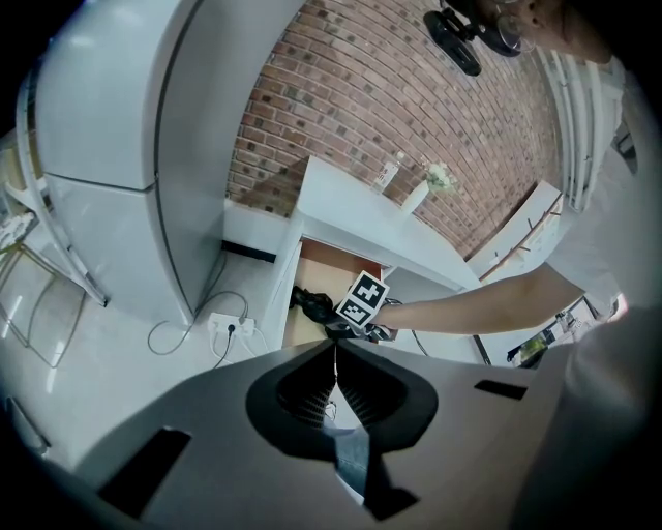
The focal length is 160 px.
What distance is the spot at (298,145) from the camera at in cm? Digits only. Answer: 61.8
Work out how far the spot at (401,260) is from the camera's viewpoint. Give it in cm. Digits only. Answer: 38.5
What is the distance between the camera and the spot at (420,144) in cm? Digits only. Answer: 64.1
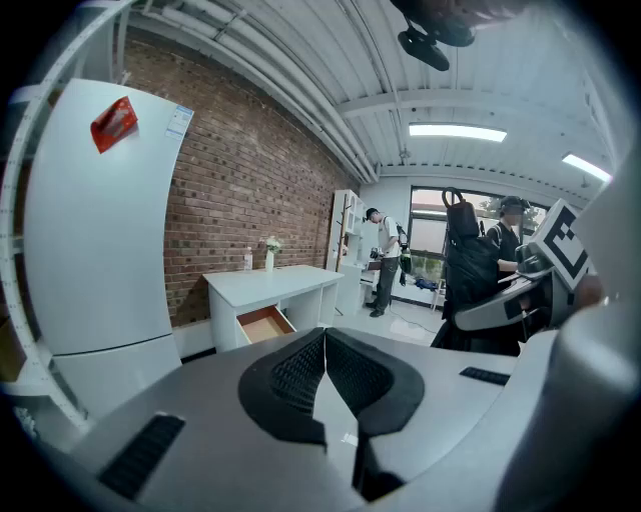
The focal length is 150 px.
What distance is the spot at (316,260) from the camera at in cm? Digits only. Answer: 225.7
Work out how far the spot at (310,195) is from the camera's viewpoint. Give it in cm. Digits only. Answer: 190.5
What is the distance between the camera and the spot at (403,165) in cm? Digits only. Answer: 269.0
